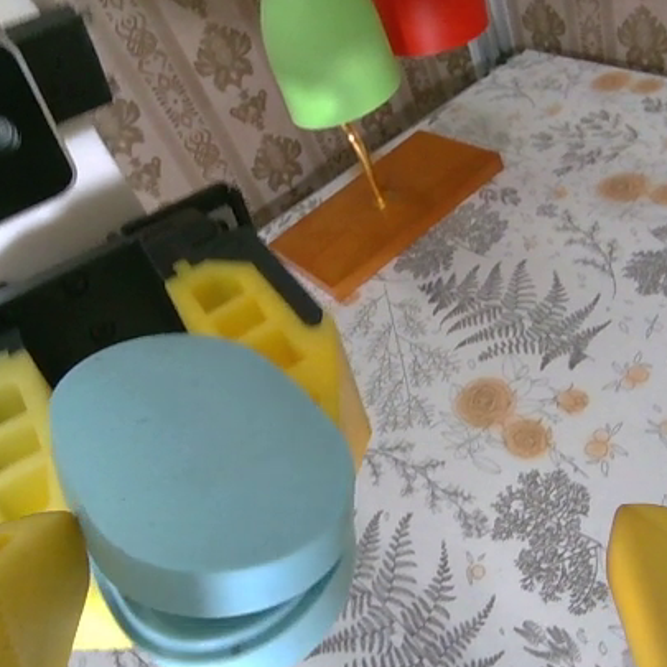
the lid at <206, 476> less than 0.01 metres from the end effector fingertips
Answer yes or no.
no
